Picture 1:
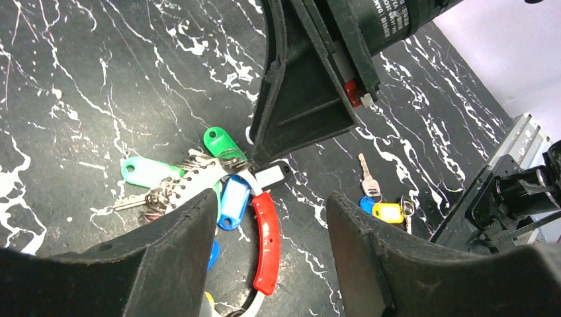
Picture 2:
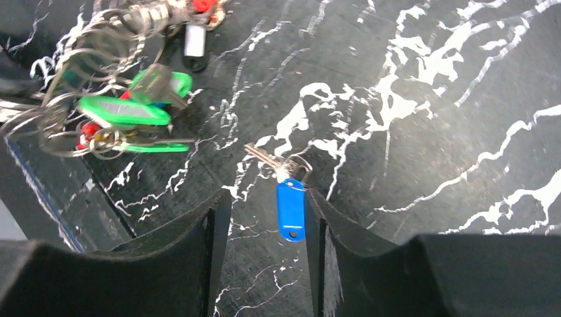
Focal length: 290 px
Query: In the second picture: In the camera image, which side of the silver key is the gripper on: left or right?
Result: Right.
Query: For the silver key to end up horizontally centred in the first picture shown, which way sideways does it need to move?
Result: Left.
